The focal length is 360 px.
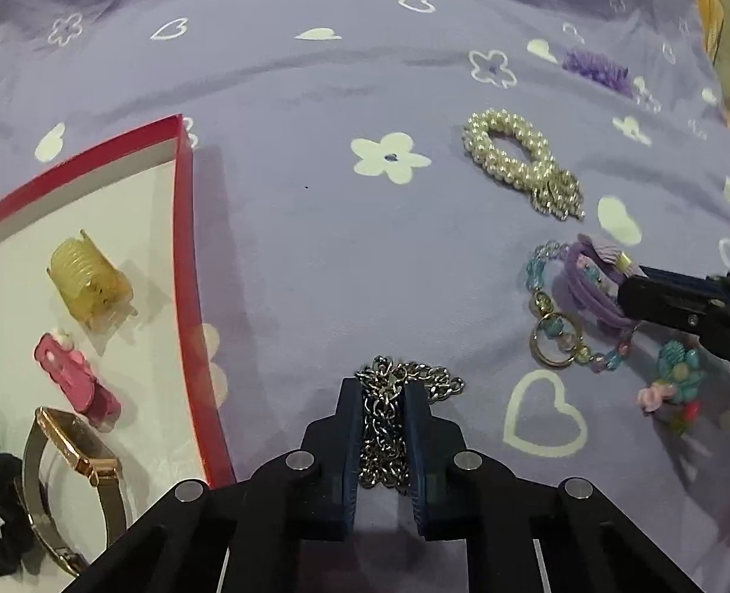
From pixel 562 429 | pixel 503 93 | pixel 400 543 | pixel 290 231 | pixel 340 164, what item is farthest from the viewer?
pixel 503 93

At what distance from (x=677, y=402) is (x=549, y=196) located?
0.13m

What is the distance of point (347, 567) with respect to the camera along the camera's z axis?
0.312ft

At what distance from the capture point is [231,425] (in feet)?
0.39

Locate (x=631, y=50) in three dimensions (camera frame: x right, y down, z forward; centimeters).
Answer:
(40.6, -38.5, 35.3)

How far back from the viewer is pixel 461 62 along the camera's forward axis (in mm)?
237

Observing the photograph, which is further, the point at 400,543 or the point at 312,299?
the point at 312,299

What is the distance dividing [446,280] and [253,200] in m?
0.10

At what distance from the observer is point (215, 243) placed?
157 millimetres

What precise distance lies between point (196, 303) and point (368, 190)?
96mm

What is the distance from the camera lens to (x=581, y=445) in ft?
0.38

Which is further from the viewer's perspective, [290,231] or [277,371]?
[290,231]

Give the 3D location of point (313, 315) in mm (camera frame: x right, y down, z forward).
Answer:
(-20, 7, 142)

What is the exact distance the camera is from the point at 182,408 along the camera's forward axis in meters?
0.12

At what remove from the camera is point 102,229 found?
0.533 ft

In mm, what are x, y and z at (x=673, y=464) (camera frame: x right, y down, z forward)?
(135, 75, 105)

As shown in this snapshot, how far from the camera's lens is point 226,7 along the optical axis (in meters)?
0.24

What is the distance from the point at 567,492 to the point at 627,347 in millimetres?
112

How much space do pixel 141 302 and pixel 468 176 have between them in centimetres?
17.5

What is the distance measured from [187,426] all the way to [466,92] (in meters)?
0.26

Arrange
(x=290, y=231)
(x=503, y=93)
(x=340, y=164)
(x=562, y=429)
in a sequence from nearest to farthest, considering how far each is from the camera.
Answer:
(x=562, y=429) < (x=290, y=231) < (x=340, y=164) < (x=503, y=93)

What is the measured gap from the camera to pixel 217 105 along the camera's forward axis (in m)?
0.21

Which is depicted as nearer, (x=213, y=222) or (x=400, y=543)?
(x=400, y=543)
